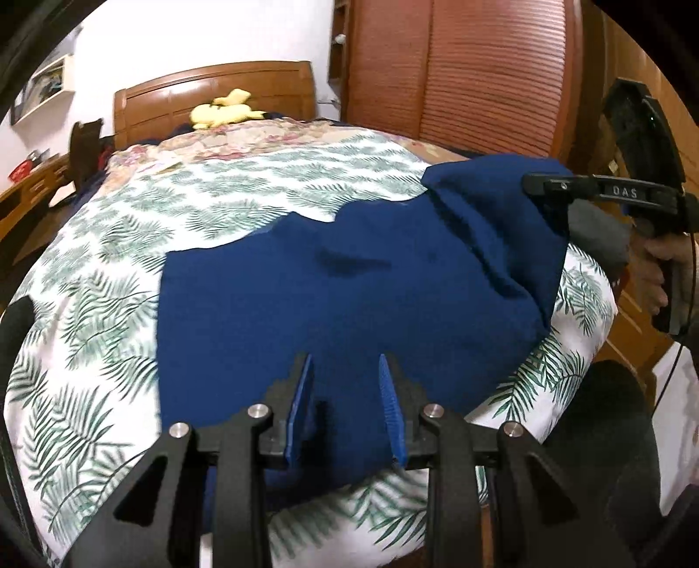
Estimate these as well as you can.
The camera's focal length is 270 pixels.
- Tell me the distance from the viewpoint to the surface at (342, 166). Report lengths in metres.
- ~0.701 m
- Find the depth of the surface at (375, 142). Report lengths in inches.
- ~34.8 in
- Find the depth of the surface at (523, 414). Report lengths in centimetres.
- ~17.8 cm
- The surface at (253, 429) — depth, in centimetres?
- ~6.8 cm
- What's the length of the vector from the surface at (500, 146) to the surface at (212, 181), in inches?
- ~38.4 in
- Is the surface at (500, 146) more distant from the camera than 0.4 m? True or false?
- True
